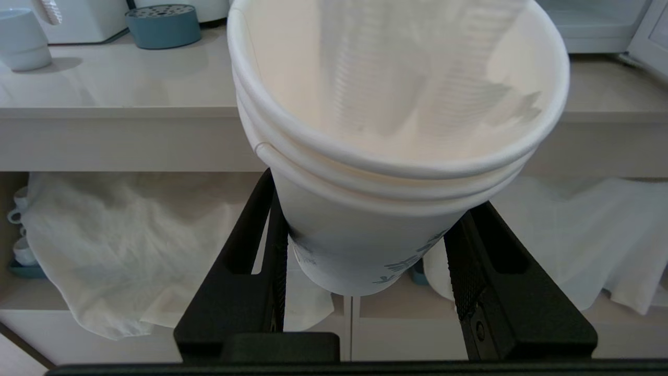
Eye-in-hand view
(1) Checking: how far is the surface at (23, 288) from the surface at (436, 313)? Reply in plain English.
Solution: Roughly 963 millimeters.
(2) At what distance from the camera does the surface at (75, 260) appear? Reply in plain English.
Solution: Looks like 753 millimeters.
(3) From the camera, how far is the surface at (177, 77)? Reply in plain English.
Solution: I'd say 492 millimeters.
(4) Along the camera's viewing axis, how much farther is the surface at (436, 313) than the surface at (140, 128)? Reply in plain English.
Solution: About 301 millimeters further away.
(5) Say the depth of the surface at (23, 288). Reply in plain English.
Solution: 797 millimeters.
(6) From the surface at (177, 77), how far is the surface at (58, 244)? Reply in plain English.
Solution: Looks like 546 millimeters.
